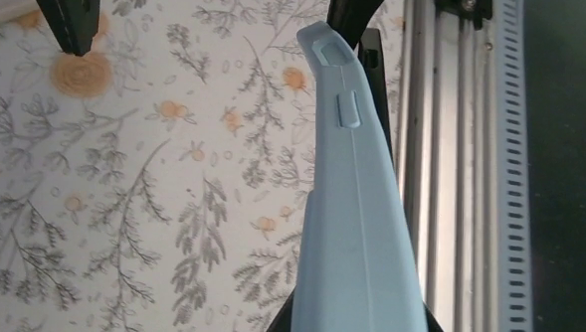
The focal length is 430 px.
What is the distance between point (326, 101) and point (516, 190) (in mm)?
395

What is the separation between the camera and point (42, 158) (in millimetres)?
316

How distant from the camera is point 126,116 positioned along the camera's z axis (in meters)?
0.335

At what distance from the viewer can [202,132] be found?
34.8 centimetres

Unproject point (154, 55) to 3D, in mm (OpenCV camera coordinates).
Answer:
(-107, -88, 349)

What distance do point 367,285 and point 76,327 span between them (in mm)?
299

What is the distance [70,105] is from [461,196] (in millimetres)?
336

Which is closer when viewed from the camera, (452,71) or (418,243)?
(418,243)

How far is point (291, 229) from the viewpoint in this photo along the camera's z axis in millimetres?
353

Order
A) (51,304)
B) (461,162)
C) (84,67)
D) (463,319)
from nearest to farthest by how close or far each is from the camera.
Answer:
(51,304) < (84,67) < (463,319) < (461,162)

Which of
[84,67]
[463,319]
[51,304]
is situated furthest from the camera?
[463,319]

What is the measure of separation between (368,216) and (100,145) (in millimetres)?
299

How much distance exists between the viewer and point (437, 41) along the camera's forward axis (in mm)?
426

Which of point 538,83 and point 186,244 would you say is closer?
point 186,244

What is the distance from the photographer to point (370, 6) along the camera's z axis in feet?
0.414

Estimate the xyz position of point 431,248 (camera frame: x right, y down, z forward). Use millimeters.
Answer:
(125, 74, 381)

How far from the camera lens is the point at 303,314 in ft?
0.202

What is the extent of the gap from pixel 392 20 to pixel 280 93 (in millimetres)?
147

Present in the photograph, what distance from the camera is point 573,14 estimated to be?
48.9 centimetres

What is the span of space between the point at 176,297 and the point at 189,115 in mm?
135

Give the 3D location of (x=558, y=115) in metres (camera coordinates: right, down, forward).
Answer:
(0.300, -0.056, 0.450)

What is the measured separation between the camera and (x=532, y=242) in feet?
1.344

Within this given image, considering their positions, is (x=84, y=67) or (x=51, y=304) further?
(x=84, y=67)
